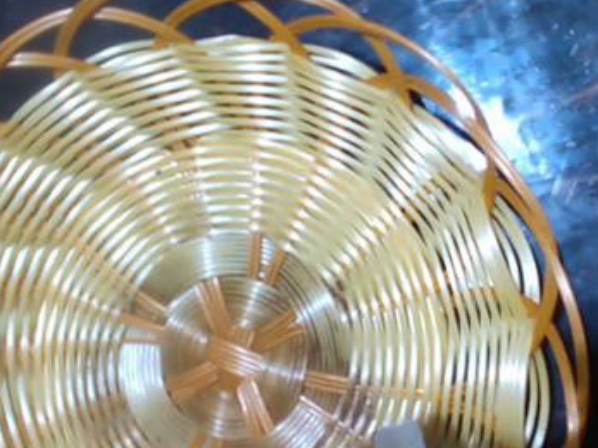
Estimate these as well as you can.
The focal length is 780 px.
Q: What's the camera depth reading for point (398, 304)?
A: 9 inches.
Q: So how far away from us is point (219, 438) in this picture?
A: 10 inches.
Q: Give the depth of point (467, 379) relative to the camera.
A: 9 inches.
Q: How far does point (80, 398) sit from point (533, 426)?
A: 6 inches.
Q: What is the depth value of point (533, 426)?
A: 8 inches.
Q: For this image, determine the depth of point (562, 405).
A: 8 inches.
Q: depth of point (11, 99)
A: 10 inches.
